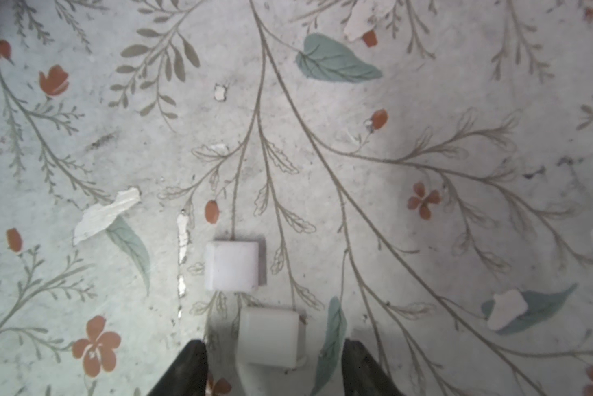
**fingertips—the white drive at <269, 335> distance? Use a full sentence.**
The distance from the fingertips to the white drive at <269, 335> is 0.008 meters.

